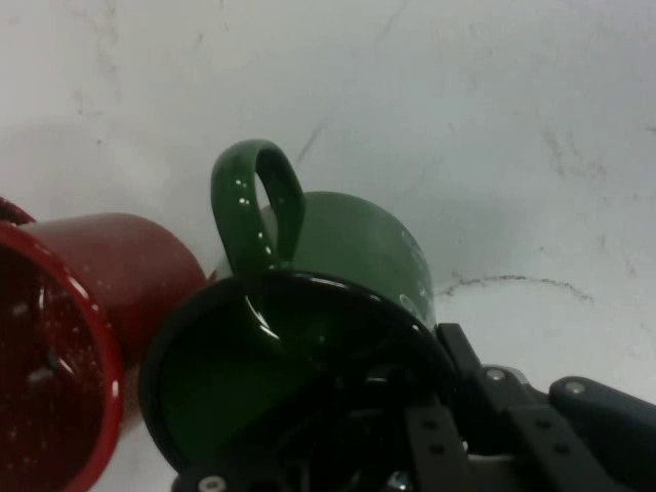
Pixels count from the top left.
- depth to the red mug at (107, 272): 21.6 centimeters
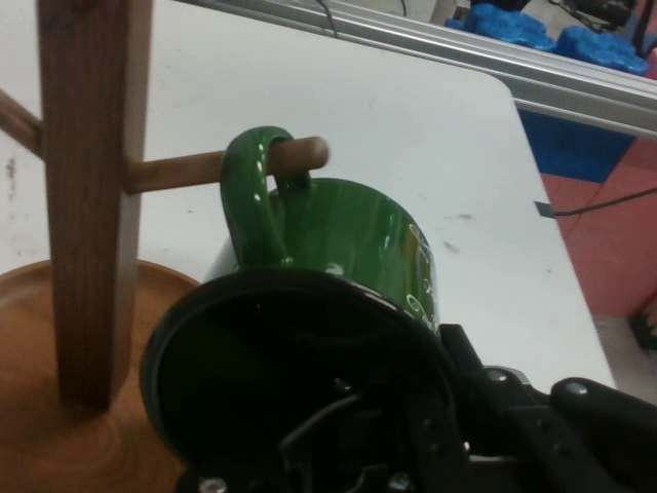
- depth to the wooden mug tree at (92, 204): 18.5 centimeters
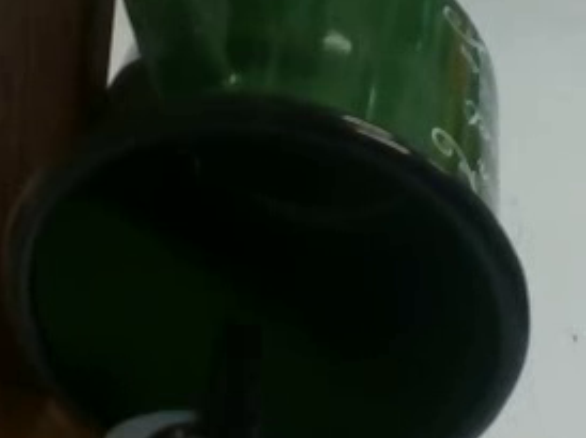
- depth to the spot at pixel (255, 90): 20.6 centimeters
